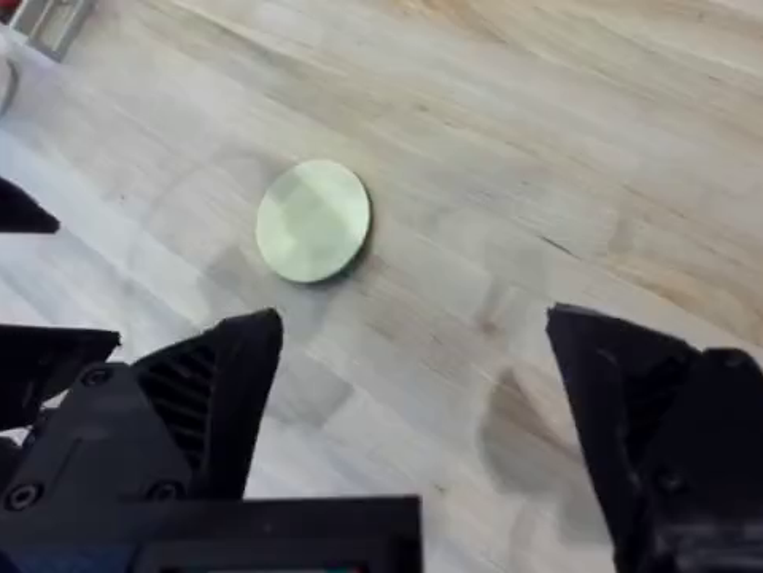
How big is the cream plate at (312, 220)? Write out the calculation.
Physical size ≈ 11.6 cm
Edge pixels: (286, 278), (342, 164)
Size in pixels = √((342 − 286)² + (278 − 164)²) = 127 px
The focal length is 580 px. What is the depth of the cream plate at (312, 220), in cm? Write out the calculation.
Depth = focal length × physical size ÷ size in pixels = 580 × 11.6 ÷ 127 = 53.0 cm
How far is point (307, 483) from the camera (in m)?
0.49
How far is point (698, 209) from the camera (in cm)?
43.2
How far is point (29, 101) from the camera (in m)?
0.70
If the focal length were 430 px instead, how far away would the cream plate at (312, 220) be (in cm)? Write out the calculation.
Depth = focal length × physical size ÷ size in pixels = 430 × 11.6 ÷ 127 = 39.3 cm
